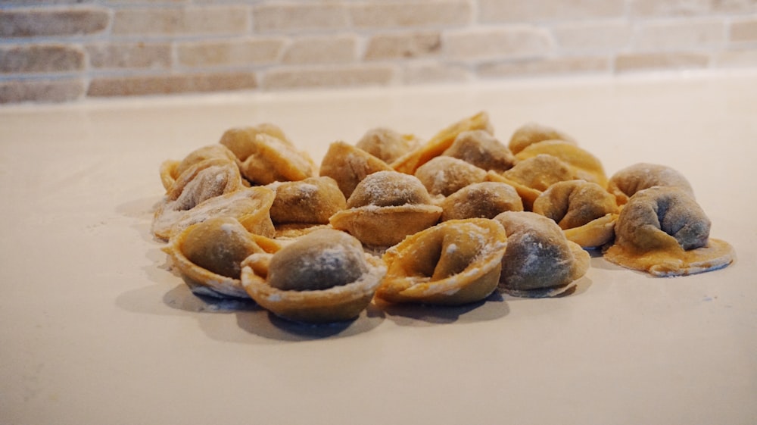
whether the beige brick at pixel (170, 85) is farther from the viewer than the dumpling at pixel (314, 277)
yes

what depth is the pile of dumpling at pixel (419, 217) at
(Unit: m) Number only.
0.389

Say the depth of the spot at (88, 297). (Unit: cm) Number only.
36.2

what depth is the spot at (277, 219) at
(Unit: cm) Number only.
40.8

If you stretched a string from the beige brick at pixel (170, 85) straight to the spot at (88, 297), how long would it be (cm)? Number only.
40.5

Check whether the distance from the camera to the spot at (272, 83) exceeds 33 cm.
yes

